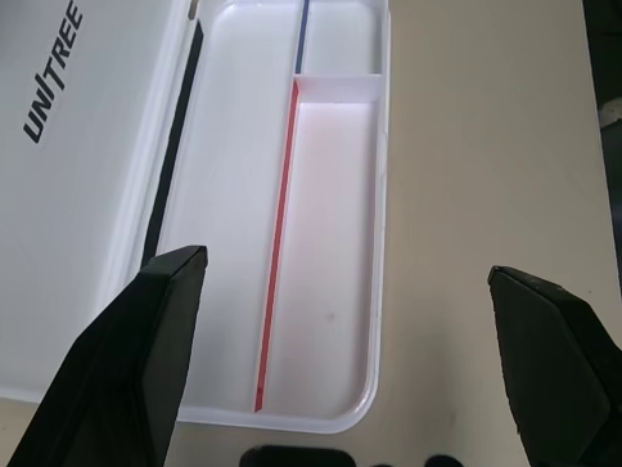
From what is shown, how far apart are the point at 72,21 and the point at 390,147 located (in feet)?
0.399

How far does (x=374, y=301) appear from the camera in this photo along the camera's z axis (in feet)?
0.577

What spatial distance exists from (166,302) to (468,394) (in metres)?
0.106

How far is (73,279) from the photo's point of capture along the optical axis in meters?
0.161

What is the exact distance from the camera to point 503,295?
0.113 m

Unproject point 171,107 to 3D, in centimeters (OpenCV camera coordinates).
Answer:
(-5.7, -5.2, 21.2)

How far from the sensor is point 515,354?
10.7 centimetres

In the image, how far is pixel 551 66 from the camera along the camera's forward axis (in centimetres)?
20.9

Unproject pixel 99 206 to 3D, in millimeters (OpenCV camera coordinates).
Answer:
(-73, -9, 175)

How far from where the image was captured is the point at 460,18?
228 mm

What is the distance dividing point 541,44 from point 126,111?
170mm

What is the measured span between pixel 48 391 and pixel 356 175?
14.4 cm

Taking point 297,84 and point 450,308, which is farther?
point 297,84

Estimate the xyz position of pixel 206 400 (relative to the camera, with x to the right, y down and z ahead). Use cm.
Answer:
(-3.5, 5.6, 16.9)

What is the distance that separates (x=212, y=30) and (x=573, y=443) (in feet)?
0.728

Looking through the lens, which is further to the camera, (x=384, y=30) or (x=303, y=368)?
(x=384, y=30)

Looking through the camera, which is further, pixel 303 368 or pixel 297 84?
pixel 297 84

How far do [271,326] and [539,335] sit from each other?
9.9cm

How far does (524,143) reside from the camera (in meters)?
0.195

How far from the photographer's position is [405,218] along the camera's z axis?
0.621 ft

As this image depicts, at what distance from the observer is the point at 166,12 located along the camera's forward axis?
8.75 inches
